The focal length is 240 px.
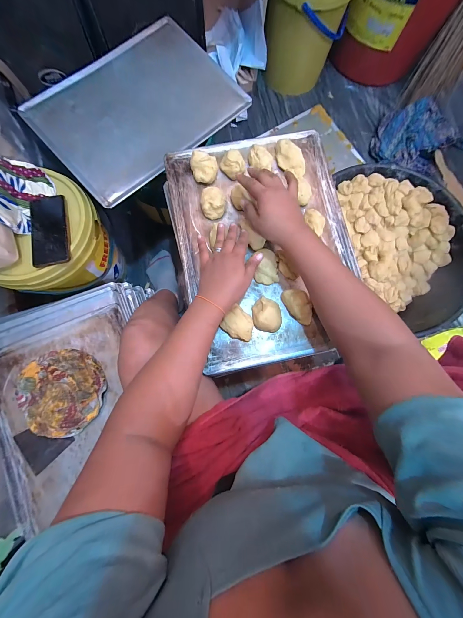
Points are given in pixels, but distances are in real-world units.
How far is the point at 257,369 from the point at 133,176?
2.136 feet

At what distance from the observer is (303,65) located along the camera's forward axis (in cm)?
92.1

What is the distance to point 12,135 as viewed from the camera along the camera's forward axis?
54.6 cm

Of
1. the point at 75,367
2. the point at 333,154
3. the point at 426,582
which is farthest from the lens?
the point at 333,154

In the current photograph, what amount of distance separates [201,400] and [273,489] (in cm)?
16.5

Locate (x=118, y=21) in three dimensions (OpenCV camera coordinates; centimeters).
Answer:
(-28.4, -71.9, 60.7)

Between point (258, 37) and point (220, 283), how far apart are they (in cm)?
100.1

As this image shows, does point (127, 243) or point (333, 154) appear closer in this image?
point (127, 243)

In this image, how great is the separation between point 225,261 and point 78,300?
442mm

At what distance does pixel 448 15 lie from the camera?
0.844 metres

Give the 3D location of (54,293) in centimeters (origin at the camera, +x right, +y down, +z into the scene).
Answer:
(-45.5, -4.1, 62.0)

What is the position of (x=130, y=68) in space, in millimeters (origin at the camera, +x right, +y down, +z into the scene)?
(-255, -607, 611)

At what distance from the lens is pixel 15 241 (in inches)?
20.47

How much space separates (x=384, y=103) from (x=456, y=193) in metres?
0.478

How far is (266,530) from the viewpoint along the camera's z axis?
0.215 metres

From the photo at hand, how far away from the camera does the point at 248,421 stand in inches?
17.21

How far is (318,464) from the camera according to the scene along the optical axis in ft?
1.152

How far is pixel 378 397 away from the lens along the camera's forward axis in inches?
11.48

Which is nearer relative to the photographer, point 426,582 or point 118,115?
point 426,582

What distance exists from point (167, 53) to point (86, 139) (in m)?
0.343

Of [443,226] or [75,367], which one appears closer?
[75,367]

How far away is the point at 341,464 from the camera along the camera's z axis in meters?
0.368

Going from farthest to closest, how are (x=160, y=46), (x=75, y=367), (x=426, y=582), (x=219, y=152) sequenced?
(x=160, y=46)
(x=75, y=367)
(x=219, y=152)
(x=426, y=582)
